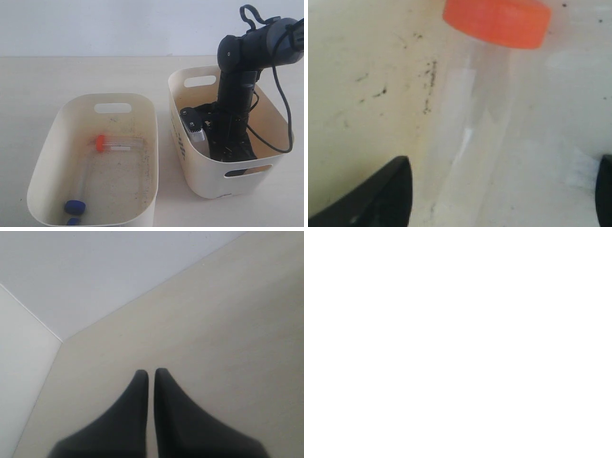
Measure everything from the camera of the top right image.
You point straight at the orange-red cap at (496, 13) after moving 0.2 cm to the left and 5.9 cm up.
